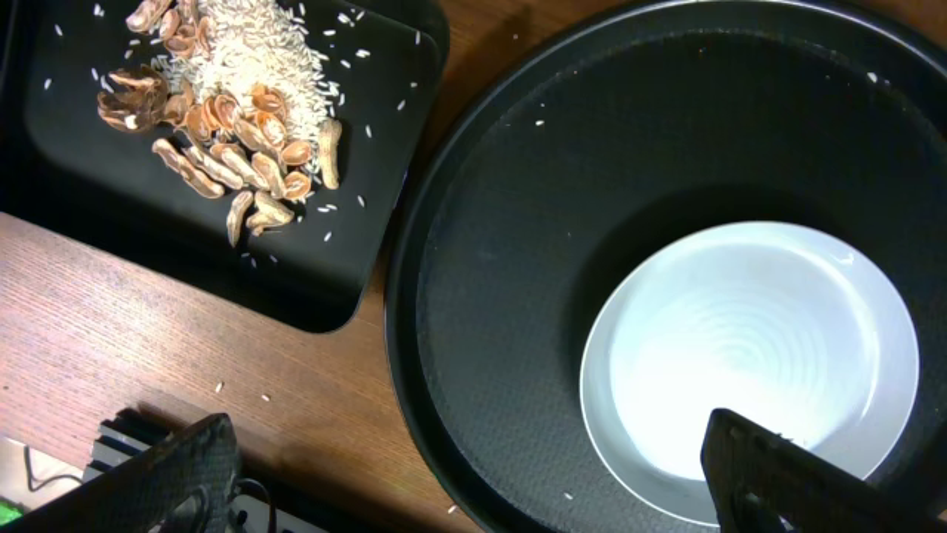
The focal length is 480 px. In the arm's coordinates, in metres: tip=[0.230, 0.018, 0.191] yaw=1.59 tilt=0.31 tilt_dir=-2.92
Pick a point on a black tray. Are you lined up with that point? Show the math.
Black tray: at (718, 113)
Where the gripper would land: (494, 272)
Offset right in the picture ≈ 0.125 m
Offset up in the picture ≈ 0.093 m
Picture right, in the arm's axes = (cos(yaw), sin(yaw)) = (cos(1.59), sin(1.59)) = (-0.019, 1.000)
Picture up, in the arm's axes = (-sin(yaw), cos(yaw)) = (-1.000, -0.019)
Move = offset right · picture right + offset up · picture up = 0.125 · (-0.019, 1.000) + 0.093 · (-1.000, -0.019) = (-0.095, 0.123) m
Goal = tip + move = (0.230, 0.018) + (-0.095, 0.123) = (0.135, 0.141) m
Length of the move = √((-0.095)² + 0.123²) = 0.155 m
Lined up (within 0.02 m)? 0.155 ≥ 0.02, so no
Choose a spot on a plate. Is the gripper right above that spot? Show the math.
Plate: at (755, 324)
Where the gripper would land: (494, 272)
Offset right in the picture ≈ 0.157 m
Offset up in the picture ≈ -0.029 m
Picture right, in the arm's axes = (cos(yaw), sin(yaw)) = (cos(1.59), sin(1.59)) = (-0.019, 1.000)
Picture up, in the arm's axes = (-sin(yaw), cos(yaw)) = (-1.000, -0.019)
Move = offset right · picture right + offset up · picture up = 0.157 · (-0.019, 1.000) + (-0.029) · (-1.000, -0.019) = (0.026, 0.158) m
Goal = tip + move = (0.230, 0.018) + (0.026, 0.158) = (0.256, 0.176) m
Length of the move = √(0.026² + 0.158²) = 0.160 m
Lined up (within 0.02 m)? 0.160 ≥ 0.02, so no
